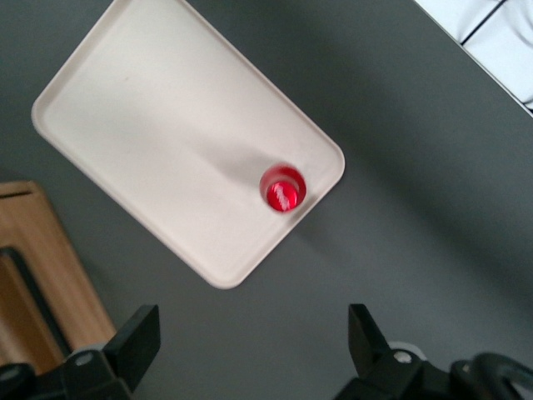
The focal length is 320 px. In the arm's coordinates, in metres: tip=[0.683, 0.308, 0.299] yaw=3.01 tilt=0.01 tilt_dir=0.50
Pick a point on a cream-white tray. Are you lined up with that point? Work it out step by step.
Cream-white tray: pixel (156, 107)
Where the gripper would land: (266, 208)
Offset right in the image ≈ -0.150 m
Offset up in the image ≈ 0.144 m
Image right, in the arm's axes = (cos(yaw), sin(yaw)) = (cos(3.01), sin(3.01)) = (-0.991, 0.131)
Image up, in the arm's axes = (-sin(yaw), cos(yaw)) = (-0.131, -0.991)
Move = offset right × image right + offset up × image up = -0.150 × (-0.991, 0.131) + 0.144 × (-0.131, -0.991) = (0.130, -0.162) m
Target = tip + move = (0.683, 0.308) + (0.130, -0.162) = (0.813, 0.146) m
Length of the move = √(0.130² + (-0.162)²) = 0.208 m
Lined up (within 0.02 m)? 0.208 ≥ 0.02, so no
